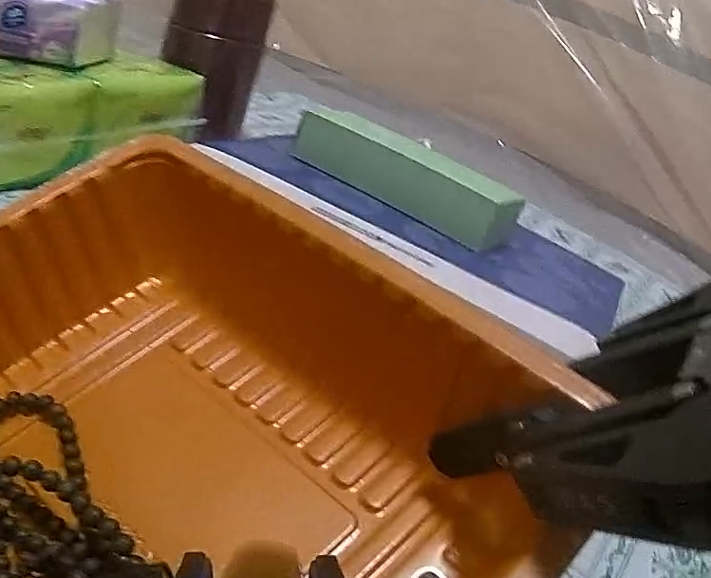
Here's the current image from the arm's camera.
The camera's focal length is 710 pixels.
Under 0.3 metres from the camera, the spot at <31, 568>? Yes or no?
Yes

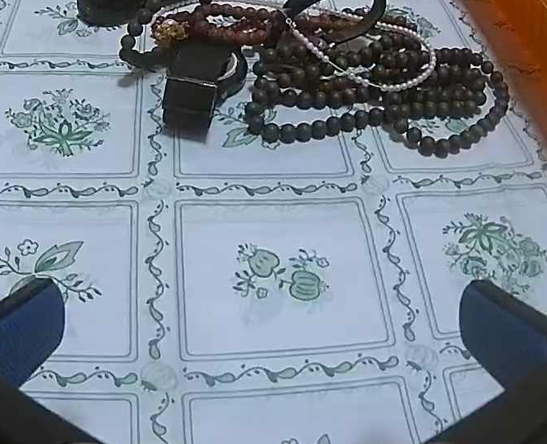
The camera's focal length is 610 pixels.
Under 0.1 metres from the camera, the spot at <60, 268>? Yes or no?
No

